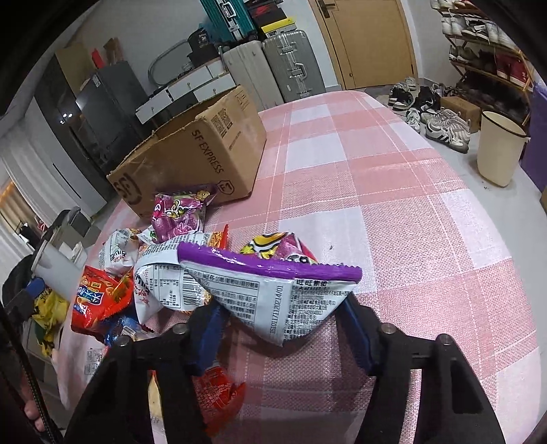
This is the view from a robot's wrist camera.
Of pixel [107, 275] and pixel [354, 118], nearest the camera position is pixel [107, 275].
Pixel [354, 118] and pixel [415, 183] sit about 0.20m from each other.
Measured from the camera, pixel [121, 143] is 1.82m away.
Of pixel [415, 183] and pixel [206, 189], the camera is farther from pixel [206, 189].
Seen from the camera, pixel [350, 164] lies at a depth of 0.23m.
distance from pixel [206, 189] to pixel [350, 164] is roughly 0.18m
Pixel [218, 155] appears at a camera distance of 0.20m.
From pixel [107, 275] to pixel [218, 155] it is 0.22m.
